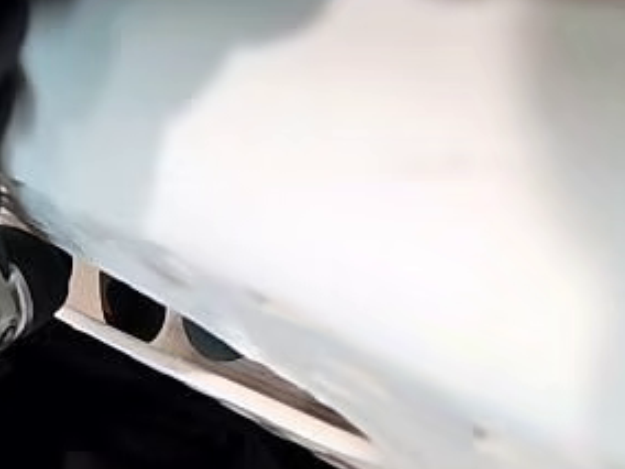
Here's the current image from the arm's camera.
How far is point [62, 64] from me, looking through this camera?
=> 5.9 cm
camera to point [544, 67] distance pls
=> 4.9 cm
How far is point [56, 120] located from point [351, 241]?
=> 2.9 cm
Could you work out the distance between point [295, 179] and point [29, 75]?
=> 2.7 cm
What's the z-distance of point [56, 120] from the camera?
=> 6.0 cm
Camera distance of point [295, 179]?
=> 5.3 cm
